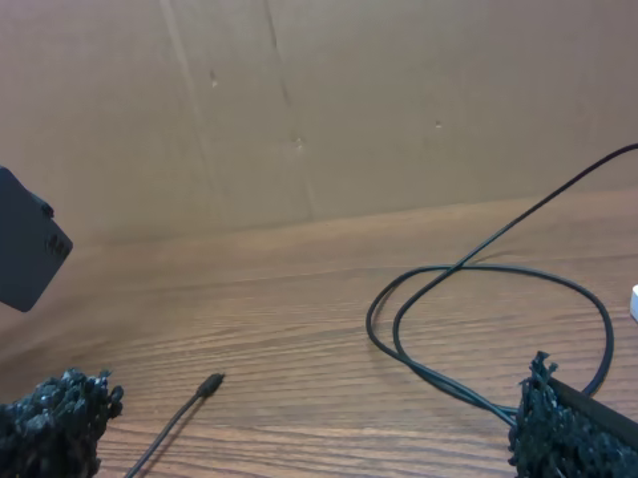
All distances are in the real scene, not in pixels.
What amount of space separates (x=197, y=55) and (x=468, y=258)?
17.44 inches

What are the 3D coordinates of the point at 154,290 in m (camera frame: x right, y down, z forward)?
(-0.215, 0.067, 0.562)

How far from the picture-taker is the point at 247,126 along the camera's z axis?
0.617 m

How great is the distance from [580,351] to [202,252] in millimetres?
487

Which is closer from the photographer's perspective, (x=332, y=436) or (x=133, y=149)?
(x=332, y=436)

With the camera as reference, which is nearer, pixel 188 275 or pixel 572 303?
pixel 572 303

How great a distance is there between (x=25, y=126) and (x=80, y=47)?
0.177 m

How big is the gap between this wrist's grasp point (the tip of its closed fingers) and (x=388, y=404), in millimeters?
249

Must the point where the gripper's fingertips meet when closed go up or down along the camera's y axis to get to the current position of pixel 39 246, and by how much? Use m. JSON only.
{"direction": "up", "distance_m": 0.028}

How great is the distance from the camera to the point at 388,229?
1.915 ft

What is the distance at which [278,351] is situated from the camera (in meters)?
0.400

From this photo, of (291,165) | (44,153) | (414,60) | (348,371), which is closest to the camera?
(348,371)

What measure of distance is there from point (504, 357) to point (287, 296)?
232 millimetres

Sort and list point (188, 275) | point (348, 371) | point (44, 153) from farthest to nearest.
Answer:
point (44, 153) > point (188, 275) > point (348, 371)

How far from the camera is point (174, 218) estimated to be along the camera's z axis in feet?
2.322

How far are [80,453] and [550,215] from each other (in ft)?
1.812

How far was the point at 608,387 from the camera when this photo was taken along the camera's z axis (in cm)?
29.5

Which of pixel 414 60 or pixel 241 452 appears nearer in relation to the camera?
pixel 241 452

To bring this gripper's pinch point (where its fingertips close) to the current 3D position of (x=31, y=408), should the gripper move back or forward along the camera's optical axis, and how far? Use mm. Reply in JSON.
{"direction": "back", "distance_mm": 23}

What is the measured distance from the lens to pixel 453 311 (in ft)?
1.316

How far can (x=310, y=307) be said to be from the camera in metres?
0.455

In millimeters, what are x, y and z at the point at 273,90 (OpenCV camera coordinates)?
(-63, -203, 589)

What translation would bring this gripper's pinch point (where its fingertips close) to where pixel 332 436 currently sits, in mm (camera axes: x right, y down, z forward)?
(11, 106, 211)

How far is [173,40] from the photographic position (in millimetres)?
583

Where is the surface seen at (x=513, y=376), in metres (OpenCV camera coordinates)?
(0.145, 0.102, 0.321)

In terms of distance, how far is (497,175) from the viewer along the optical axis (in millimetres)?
582

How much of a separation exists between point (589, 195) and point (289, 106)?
409 mm
